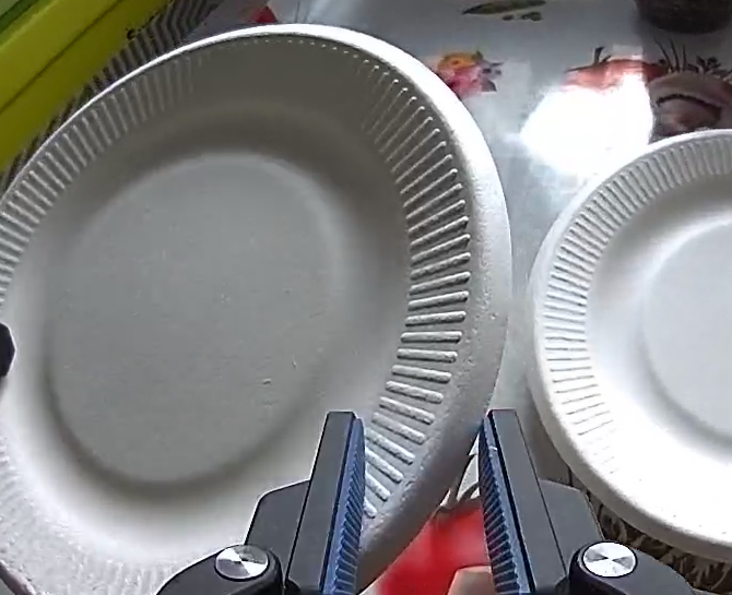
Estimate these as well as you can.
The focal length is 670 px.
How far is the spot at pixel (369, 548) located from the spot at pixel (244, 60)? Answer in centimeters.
14.2cm
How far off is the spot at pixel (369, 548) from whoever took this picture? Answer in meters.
0.117m
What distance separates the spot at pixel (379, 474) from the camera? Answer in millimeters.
124mm
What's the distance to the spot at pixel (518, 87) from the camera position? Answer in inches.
13.8in
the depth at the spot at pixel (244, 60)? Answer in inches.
7.4in
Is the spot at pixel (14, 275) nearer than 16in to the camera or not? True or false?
True
